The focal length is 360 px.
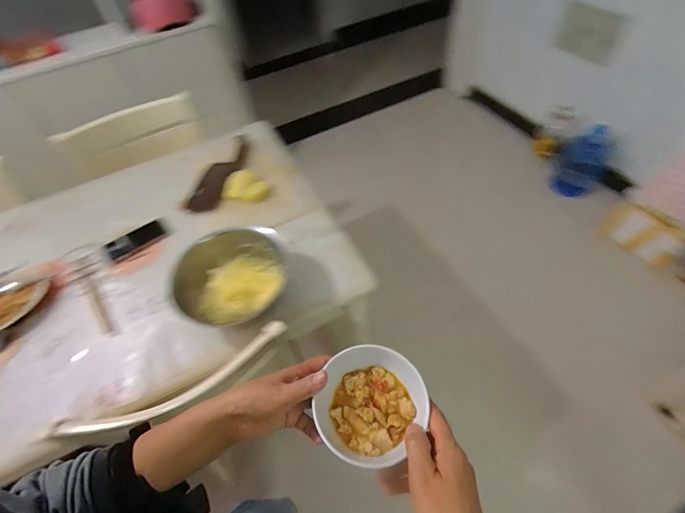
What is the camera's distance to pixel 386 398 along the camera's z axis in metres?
0.376

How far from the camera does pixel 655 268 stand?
157.3 cm

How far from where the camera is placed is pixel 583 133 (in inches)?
69.44

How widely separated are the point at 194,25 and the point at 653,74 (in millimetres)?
1886

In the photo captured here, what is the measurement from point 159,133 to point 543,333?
1491mm

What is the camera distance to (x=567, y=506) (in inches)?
44.07

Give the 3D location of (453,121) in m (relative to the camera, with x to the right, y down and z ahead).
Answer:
(0.725, -0.885, 2.328)

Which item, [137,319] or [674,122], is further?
[674,122]

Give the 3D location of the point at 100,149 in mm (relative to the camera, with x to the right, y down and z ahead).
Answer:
(-712, -316, 1045)

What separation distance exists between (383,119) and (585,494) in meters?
2.143

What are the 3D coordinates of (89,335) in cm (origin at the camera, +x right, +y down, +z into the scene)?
(-54.4, 17.0, 76.4)

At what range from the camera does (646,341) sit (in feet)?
3.872

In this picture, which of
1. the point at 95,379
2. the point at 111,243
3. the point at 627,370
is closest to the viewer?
the point at 95,379

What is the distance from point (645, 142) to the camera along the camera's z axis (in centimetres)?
156.0

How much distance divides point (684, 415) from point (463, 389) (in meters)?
0.670

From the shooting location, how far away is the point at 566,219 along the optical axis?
1891mm

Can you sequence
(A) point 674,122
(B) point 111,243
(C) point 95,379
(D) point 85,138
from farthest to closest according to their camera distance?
(A) point 674,122
(D) point 85,138
(B) point 111,243
(C) point 95,379

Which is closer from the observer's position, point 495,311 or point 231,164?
point 231,164

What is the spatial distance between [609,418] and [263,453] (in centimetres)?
118.9

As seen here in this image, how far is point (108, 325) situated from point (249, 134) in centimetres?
67.7

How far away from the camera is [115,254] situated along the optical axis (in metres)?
0.890

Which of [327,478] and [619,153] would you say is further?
[619,153]

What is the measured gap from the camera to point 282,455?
1.275 m
